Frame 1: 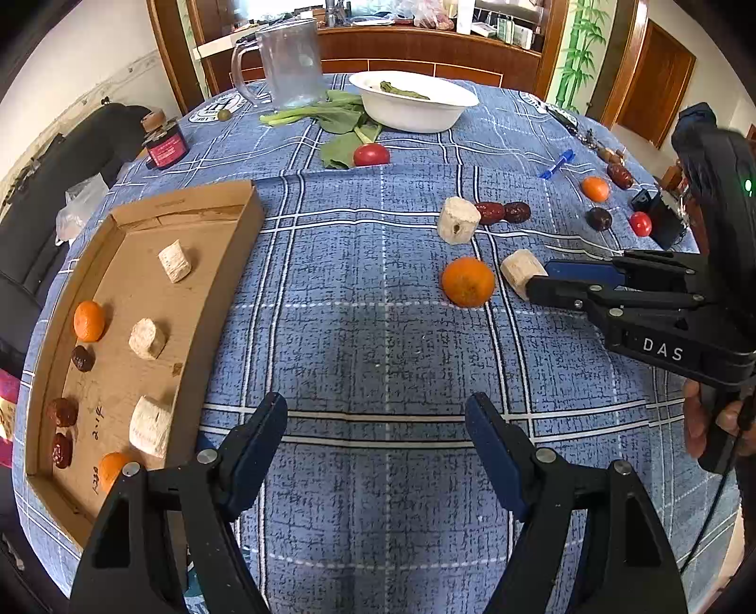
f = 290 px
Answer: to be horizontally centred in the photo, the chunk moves right.
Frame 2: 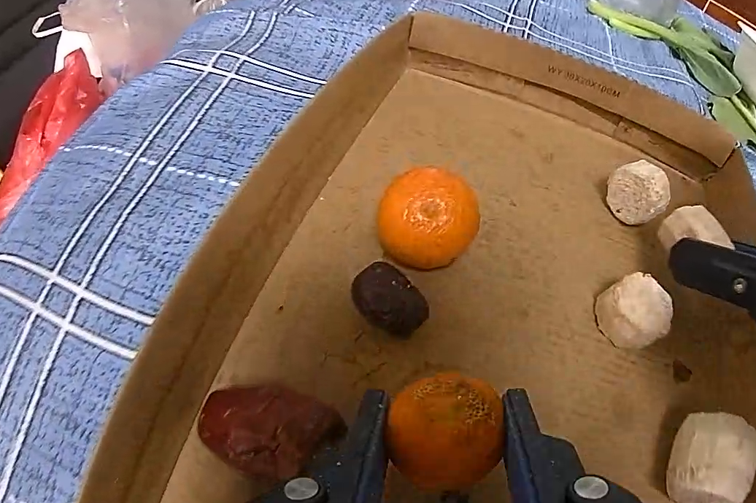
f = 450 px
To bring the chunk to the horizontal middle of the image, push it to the left.
